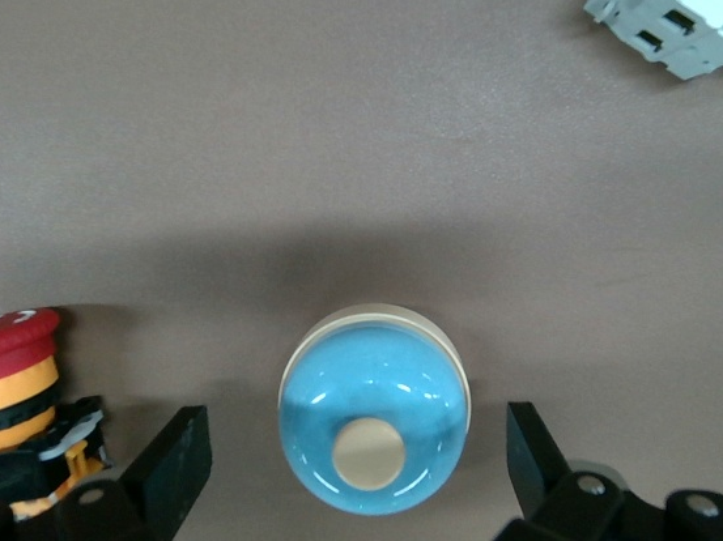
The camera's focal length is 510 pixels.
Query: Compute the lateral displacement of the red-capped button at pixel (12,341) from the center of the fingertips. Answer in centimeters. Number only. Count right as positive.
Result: -10.3
